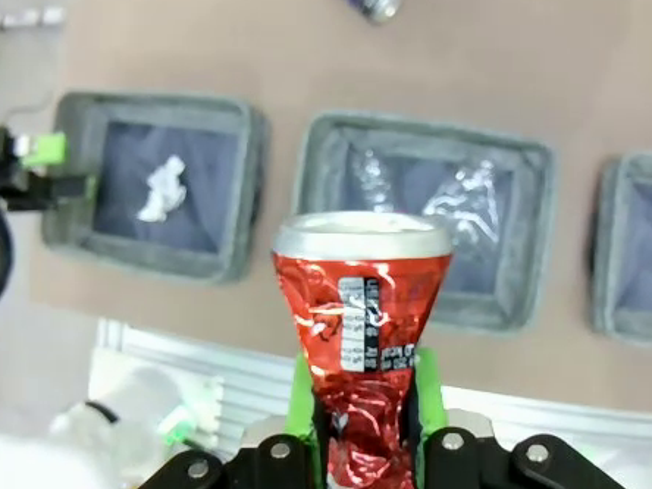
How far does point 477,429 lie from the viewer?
11.0 cm

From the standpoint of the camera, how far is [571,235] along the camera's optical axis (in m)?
0.616

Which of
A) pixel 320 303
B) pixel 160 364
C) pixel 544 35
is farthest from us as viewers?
pixel 160 364

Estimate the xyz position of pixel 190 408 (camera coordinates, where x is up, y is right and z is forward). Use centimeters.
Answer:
(-27.4, -23.0, 85.2)

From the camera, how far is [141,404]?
76.8 centimetres

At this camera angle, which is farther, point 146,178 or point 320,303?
point 146,178

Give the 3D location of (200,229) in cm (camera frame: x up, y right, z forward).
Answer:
(2.0, -16.6, 69.6)

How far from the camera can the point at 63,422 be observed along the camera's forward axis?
2.096 feet

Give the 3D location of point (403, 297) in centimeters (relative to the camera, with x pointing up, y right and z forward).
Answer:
(-1.2, 1.8, 12.1)

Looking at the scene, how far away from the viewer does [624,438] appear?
2.431 ft

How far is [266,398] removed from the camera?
2.749 feet

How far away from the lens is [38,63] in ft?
5.658

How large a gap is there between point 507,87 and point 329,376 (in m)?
0.595

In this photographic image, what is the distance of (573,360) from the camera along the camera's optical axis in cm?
61.8

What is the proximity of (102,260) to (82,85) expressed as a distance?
284 mm

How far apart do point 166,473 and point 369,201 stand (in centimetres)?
55.7

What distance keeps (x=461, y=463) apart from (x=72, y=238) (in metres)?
0.736

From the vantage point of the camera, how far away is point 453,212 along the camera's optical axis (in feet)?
2.085

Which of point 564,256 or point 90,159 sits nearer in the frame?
point 564,256

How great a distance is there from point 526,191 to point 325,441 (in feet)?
1.827

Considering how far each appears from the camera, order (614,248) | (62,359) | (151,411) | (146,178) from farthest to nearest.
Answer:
(62,359)
(151,411)
(146,178)
(614,248)

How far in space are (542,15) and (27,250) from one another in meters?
1.822

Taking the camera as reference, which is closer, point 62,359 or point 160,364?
point 160,364
